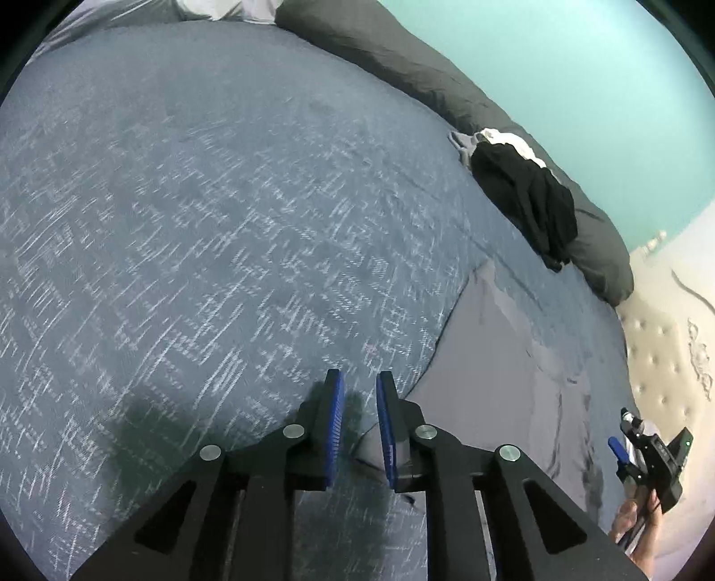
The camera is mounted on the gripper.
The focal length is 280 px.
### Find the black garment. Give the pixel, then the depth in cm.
<527, 201>, 51 cm

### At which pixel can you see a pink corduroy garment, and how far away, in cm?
I don't see any pink corduroy garment in this image.

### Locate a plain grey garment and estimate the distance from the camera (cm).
<505, 380>, 23 cm

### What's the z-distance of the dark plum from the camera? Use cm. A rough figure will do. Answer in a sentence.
This photo doesn't show any dark plum.

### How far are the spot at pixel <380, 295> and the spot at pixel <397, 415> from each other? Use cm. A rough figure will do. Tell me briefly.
approx 10 cm

